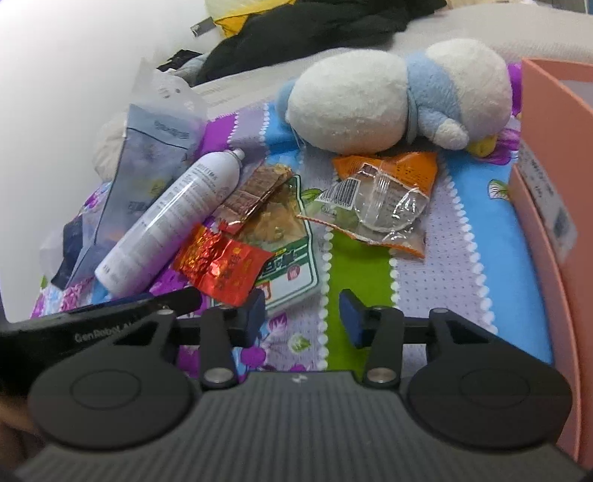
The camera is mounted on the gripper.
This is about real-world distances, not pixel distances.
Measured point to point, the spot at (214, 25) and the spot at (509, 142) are one hundred ninety centimetres apart.
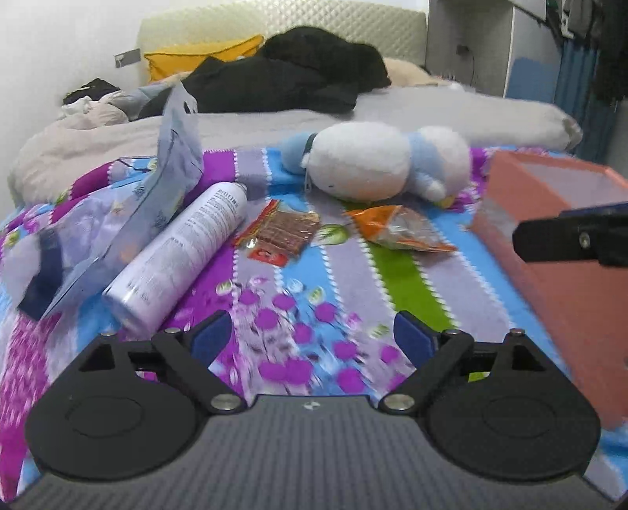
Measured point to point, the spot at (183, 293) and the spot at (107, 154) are thirty-eight centimetres apart.
